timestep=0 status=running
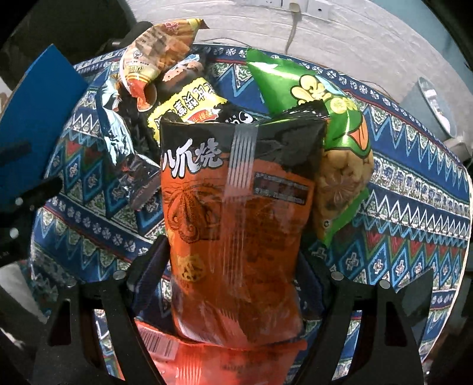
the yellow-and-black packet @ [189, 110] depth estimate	116 millimeters.
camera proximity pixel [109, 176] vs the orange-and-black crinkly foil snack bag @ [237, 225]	The orange-and-black crinkly foil snack bag @ [237, 225].
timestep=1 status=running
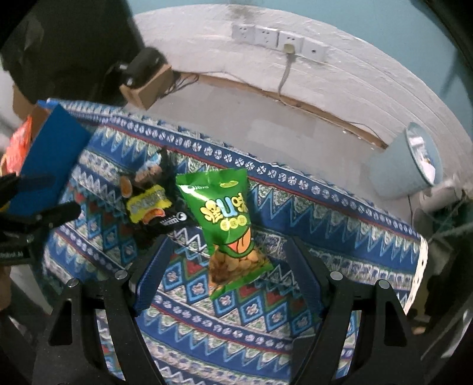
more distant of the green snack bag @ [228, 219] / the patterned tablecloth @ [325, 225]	The patterned tablecloth.
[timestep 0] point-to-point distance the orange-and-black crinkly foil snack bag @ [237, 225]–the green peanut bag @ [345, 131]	78 millimeters.
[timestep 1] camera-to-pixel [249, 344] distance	174 millimeters.
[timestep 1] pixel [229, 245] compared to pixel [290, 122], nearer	Pixel [229, 245].
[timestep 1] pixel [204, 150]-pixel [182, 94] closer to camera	Pixel [204, 150].
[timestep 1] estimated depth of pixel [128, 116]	249 millimeters.
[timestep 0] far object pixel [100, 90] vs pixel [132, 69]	Pixel [100, 90].
